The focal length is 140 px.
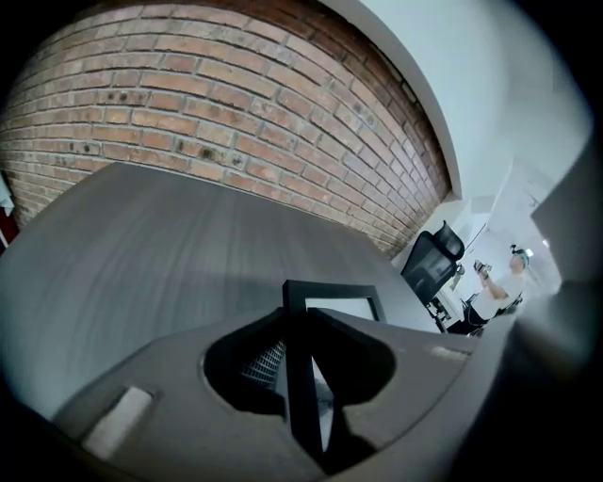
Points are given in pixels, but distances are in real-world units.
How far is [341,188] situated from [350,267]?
0.351 meters

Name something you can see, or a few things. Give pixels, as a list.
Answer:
- black office chair [434, 264]
- brick wall [236, 103]
- person [499, 286]

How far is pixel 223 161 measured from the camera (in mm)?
393

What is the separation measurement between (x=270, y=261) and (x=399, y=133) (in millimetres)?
742

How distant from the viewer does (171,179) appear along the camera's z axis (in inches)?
12.93

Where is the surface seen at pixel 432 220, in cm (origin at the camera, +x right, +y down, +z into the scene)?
(115.7, -16.5, 97.2)

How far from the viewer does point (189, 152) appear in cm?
33.7

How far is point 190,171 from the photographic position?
0.374m

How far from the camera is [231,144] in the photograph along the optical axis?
0.368 metres

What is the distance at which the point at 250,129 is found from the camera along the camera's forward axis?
0.357 m

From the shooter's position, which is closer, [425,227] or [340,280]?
[340,280]

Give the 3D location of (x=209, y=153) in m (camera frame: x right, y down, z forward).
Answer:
(-0.281, -0.269, 0.363)

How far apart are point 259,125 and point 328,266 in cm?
46.6

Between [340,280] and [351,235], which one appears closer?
[340,280]

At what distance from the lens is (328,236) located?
1.715ft

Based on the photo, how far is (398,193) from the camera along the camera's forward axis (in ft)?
2.313

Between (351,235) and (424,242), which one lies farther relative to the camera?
(424,242)

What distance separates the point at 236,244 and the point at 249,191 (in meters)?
0.279
